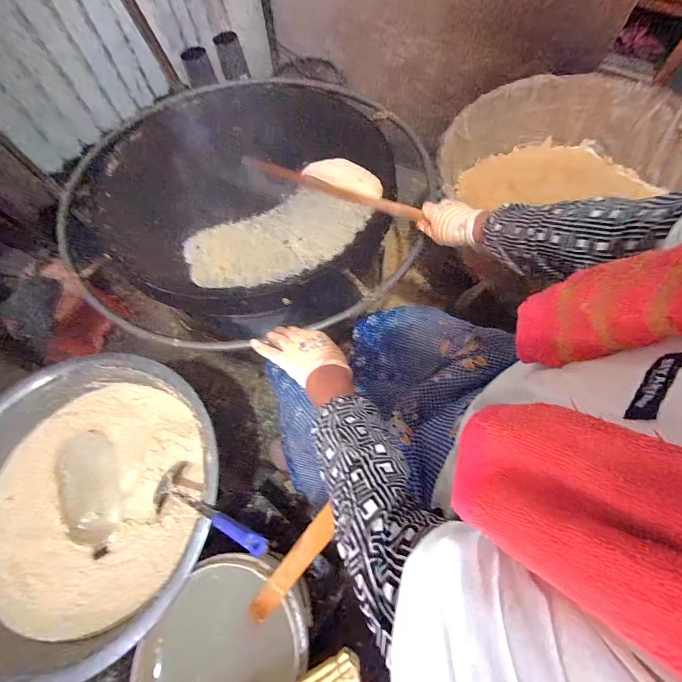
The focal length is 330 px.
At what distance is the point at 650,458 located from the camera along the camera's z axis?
0.419 feet

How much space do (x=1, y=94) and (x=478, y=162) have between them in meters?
1.649

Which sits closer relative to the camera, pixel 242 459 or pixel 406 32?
pixel 242 459

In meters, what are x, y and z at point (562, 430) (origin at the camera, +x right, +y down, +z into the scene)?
(0.107, 0.043, 0.156)

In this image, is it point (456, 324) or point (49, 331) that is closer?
point (456, 324)

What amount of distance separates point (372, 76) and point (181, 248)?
1098 mm

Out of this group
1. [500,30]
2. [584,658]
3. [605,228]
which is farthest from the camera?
[500,30]

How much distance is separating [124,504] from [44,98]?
4.942 feet

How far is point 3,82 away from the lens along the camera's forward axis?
1122 mm

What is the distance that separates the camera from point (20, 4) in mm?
1061

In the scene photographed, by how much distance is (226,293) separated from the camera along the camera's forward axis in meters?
0.576

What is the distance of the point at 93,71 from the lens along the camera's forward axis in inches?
49.79

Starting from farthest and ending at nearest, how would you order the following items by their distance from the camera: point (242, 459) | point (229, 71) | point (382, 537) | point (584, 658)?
1. point (229, 71)
2. point (242, 459)
3. point (382, 537)
4. point (584, 658)

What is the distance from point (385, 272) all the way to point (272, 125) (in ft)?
1.993

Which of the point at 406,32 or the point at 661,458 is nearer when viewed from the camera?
the point at 661,458

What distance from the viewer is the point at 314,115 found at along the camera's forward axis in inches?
32.21

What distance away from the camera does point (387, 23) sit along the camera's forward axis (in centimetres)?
108.2

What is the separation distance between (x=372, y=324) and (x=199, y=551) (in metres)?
0.534

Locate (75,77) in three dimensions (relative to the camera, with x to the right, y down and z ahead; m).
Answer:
(-1.007, -0.999, 1.236)

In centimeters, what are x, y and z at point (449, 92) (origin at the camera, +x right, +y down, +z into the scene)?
(42.2, -96.3, 126.4)

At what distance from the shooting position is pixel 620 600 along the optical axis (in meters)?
0.110

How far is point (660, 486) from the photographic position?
4.73 inches

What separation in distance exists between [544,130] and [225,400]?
1.308 metres
